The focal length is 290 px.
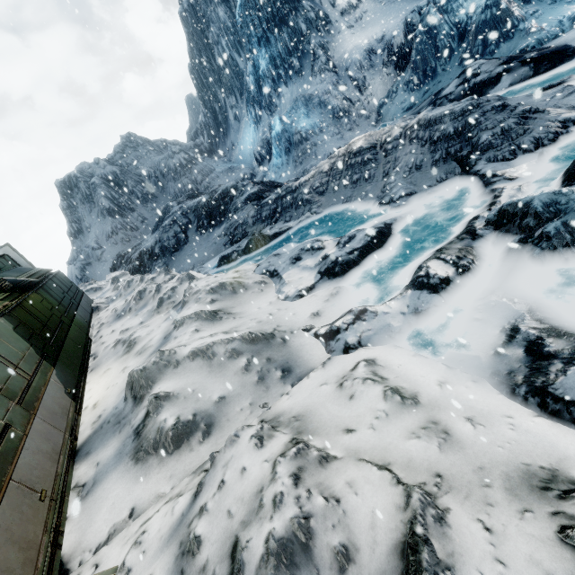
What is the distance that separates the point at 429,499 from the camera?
8.05 feet

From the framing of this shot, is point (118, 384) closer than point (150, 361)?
No

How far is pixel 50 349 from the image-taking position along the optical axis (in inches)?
336

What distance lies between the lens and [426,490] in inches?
104

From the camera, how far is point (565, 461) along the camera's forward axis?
2771 mm

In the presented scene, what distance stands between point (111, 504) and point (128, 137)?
138ft

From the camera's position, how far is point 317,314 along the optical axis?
6.88 metres

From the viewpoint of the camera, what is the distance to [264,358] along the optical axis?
593 centimetres

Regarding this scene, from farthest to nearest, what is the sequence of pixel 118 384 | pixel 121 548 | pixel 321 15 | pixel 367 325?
pixel 321 15 > pixel 118 384 > pixel 367 325 > pixel 121 548

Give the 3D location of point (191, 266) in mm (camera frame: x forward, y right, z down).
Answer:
(16594, -5523, -1219)

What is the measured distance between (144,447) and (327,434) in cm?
335

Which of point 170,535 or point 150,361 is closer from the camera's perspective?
point 170,535

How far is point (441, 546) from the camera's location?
218cm

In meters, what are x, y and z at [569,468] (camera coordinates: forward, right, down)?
(2.69, 2.63, 1.69)

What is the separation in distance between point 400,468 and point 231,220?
1596cm

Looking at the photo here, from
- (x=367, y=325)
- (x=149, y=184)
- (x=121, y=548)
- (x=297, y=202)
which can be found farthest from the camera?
(x=149, y=184)

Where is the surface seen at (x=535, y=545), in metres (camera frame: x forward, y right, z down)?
(2.09, 1.81, 1.88)

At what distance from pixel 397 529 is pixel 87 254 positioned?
36.4m

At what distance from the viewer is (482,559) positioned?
2102 millimetres

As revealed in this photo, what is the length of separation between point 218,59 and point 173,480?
47122mm

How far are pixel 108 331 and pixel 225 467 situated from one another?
36.4 feet

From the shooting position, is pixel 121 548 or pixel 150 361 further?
pixel 150 361

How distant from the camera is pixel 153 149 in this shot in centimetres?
3647
